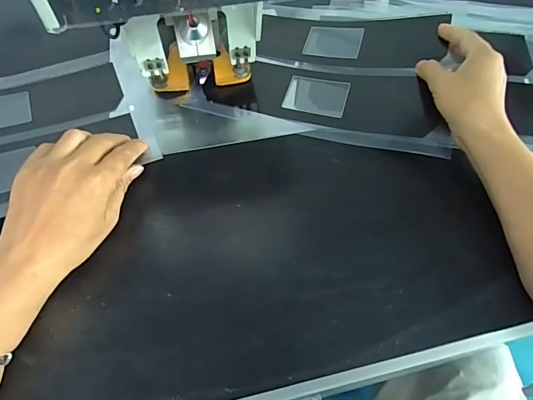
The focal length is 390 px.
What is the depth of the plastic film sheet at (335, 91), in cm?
46.4
